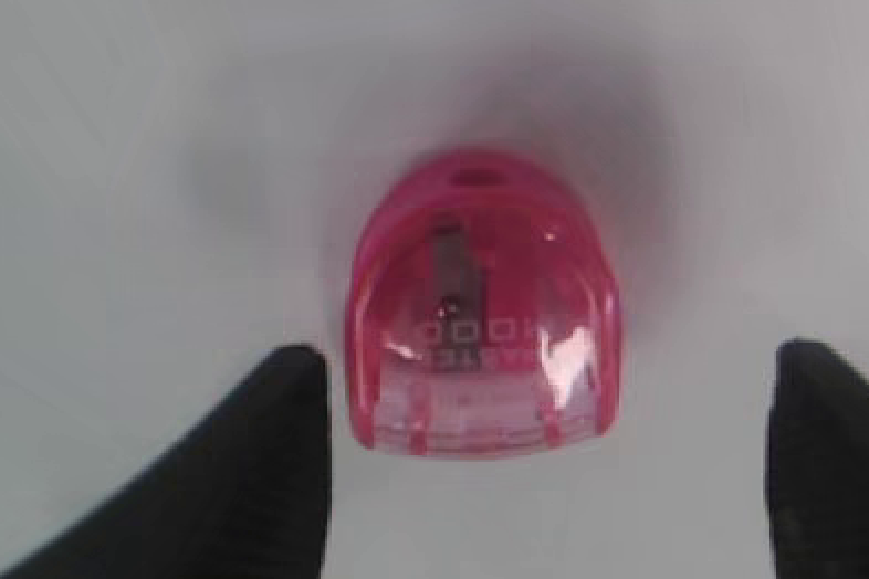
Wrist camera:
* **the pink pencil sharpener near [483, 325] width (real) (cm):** 3.5
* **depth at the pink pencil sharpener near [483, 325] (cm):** 13.9
